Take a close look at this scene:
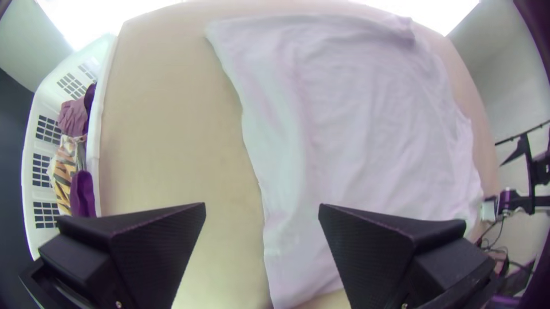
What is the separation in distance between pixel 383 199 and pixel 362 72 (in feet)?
0.771

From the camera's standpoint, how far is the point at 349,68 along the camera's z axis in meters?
0.315

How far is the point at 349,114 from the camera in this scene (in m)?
0.292

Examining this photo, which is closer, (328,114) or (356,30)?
(328,114)

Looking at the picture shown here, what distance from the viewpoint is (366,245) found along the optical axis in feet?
0.207

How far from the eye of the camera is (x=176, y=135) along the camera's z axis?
269mm

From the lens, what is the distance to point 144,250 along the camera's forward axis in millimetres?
54

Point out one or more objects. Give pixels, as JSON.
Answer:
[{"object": "striped cloth", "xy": [63, 162]}]

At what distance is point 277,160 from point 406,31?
0.576 metres

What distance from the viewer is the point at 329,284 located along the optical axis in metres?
0.236

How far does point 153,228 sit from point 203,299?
0.244 m

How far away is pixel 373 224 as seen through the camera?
6.1 cm

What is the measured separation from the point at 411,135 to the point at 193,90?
39.2 cm

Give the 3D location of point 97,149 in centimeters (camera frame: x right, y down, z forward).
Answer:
(-27.8, -1.6, 24.9)

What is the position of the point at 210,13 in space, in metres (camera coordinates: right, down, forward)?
(-0.108, -0.308, 0.328)

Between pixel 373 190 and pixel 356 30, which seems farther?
pixel 356 30

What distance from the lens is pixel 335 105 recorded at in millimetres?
295

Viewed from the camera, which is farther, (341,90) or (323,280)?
(341,90)
